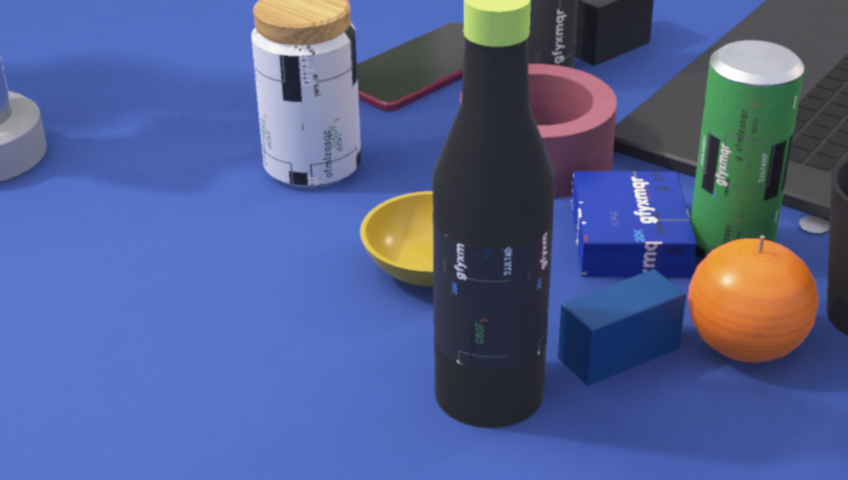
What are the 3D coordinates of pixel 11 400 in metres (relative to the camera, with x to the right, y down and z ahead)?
(-0.225, 0.088, 0.715)

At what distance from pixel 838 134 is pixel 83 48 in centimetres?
60.2

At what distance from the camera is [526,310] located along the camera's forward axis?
0.654m

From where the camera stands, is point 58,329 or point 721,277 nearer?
point 721,277

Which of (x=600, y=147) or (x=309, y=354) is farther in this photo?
(x=600, y=147)

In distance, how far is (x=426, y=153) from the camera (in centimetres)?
93.2

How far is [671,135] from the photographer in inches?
36.42

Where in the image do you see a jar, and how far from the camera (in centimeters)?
(307, 90), 84.7 centimeters

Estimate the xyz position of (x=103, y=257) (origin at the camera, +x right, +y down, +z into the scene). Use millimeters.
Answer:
(-203, 11, 828)

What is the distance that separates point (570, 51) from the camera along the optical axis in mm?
997

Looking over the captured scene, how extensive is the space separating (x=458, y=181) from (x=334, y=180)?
283 millimetres

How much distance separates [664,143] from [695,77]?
0.108m

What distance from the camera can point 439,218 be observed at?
25.09 inches

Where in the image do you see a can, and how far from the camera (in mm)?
(745, 143), 755 mm

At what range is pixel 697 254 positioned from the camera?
0.814 meters

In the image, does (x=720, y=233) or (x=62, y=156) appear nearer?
(x=720, y=233)

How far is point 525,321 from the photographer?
2.158 ft

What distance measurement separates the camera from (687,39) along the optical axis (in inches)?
42.62

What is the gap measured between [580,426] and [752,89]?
0.214 meters
